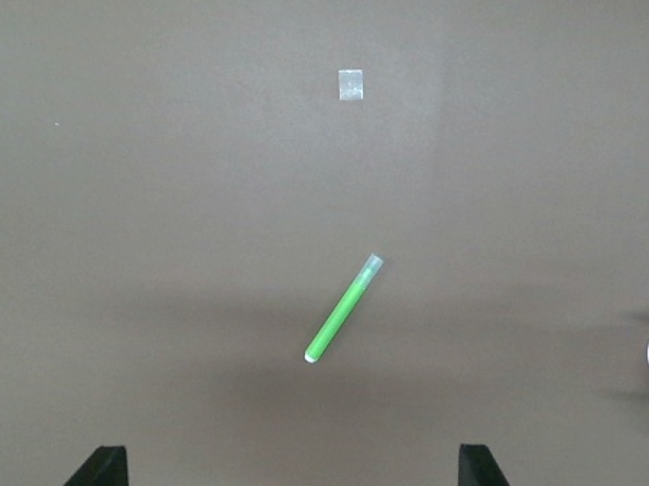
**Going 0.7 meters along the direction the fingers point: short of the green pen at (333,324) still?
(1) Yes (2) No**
2

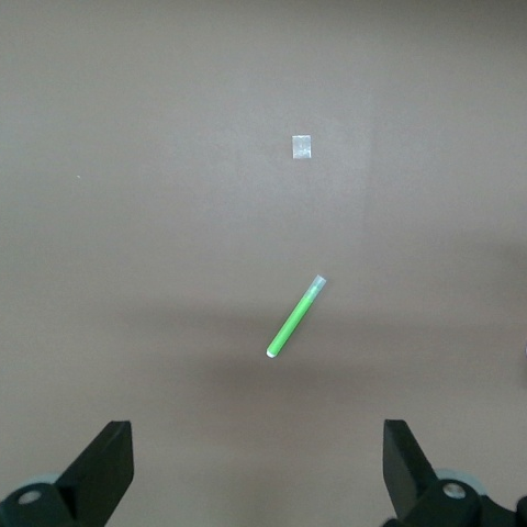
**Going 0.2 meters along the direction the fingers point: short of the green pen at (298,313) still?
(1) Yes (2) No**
1

